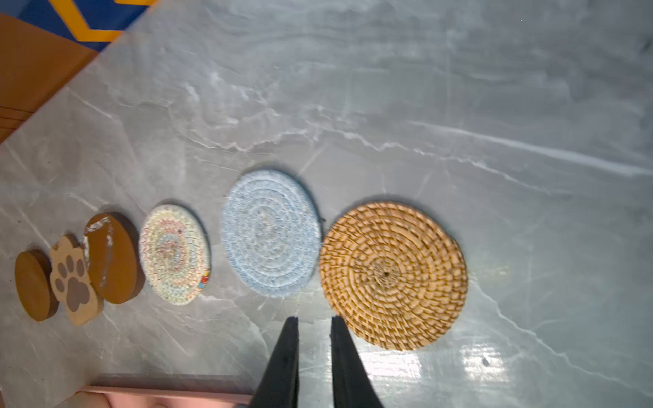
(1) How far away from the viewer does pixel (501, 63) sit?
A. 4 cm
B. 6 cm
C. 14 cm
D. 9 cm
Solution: C. 14 cm
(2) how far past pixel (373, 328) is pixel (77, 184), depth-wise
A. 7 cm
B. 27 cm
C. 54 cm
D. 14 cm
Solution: D. 14 cm
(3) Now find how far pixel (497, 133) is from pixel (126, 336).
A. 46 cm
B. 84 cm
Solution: A. 46 cm
